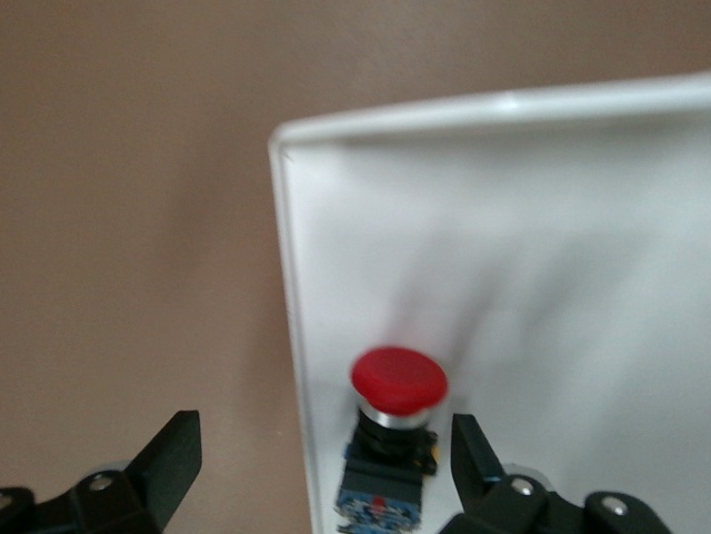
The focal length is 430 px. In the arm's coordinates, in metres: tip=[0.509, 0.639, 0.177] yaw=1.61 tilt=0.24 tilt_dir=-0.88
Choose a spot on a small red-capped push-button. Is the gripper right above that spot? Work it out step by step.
Small red-capped push-button: pixel (397, 414)
Going straight down, the gripper lands at: (350, 374)
Gap right in the image: about 0.025 m
Gap up in the image: about -0.004 m
Image right, in the arm's axes = (cos(yaw), sin(yaw)) = (cos(1.61), sin(1.61)) = (-0.039, 0.999)
Image up, in the arm's axes = (-sin(yaw), cos(yaw)) = (-0.999, -0.039)
Move = gap right * image right + gap up * image up = 0.025 * (-0.039, 0.999) + (-0.004) * (-0.999, -0.039) = (0.003, 0.025) m
Goal = tip + move = (0.509, 0.639) + (0.003, 0.025) = (0.512, 0.664) m
Length of the move = sqrt(0.003^2 + 0.025^2) = 0.025 m
Lined up (within 0.02 m)? 0.025 >= 0.02, so no
